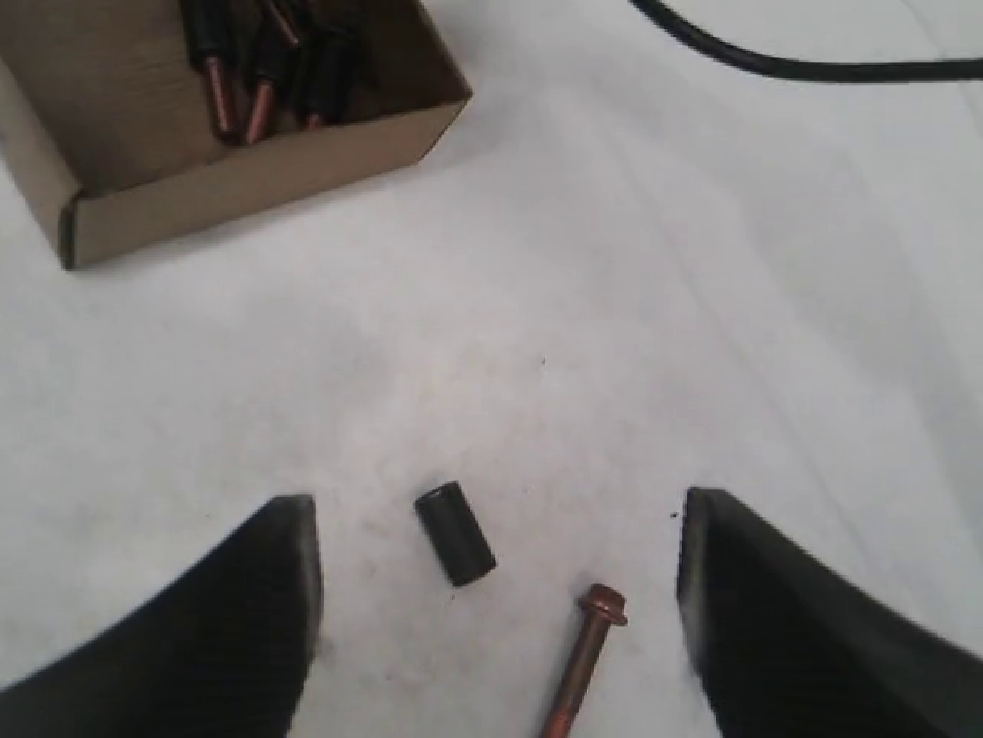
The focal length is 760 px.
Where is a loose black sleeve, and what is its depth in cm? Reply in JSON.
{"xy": [456, 532], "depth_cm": 27.1}
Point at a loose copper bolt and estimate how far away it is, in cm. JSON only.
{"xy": [582, 666], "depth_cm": 28.4}
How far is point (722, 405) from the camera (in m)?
0.375
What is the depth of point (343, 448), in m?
0.277
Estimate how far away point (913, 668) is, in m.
0.071
